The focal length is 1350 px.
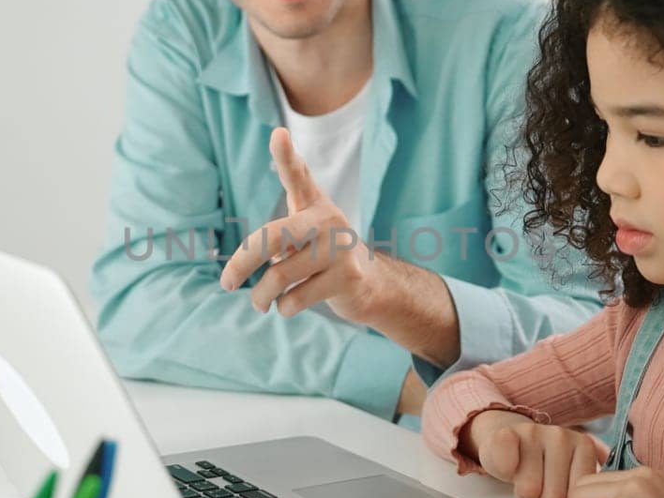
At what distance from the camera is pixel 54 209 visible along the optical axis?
8.01ft

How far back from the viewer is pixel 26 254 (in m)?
2.40

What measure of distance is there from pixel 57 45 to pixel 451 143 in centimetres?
99

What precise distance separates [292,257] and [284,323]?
25 centimetres

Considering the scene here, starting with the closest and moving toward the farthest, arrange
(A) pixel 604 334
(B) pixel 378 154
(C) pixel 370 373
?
(A) pixel 604 334, (C) pixel 370 373, (B) pixel 378 154

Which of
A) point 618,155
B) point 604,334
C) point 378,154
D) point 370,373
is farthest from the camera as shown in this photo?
point 378,154

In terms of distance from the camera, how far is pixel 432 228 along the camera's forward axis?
163 centimetres

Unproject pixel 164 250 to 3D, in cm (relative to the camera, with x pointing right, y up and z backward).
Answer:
(-19, 0, -157)

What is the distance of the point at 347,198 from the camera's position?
170cm

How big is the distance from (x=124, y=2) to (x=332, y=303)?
1318 millimetres

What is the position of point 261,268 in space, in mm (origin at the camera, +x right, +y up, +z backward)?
(-84, -23, -1608)

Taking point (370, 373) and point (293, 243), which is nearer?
point (293, 243)

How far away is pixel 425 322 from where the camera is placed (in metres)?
1.32

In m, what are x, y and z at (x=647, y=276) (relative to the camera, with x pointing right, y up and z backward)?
(0.21, -0.02, -0.91)

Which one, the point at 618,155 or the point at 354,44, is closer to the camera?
the point at 618,155

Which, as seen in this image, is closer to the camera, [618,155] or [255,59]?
[618,155]

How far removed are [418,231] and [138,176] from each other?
1.13 ft

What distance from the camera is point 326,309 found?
164 centimetres

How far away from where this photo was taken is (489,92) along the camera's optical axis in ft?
5.41

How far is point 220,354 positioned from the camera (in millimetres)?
1356

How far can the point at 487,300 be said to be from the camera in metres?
1.37

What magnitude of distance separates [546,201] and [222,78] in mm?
616

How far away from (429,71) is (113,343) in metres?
0.52
